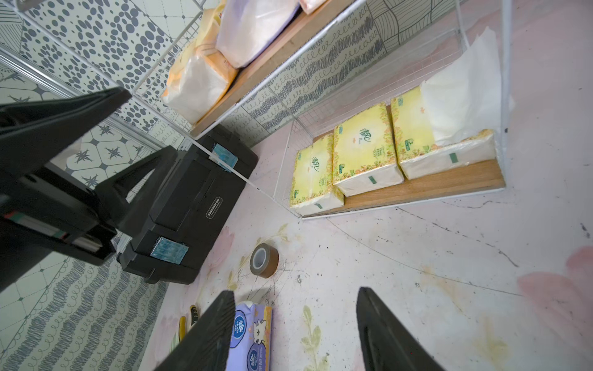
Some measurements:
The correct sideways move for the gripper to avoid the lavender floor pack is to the right.
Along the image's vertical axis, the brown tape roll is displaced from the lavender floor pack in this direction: up.
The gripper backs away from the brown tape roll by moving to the right.
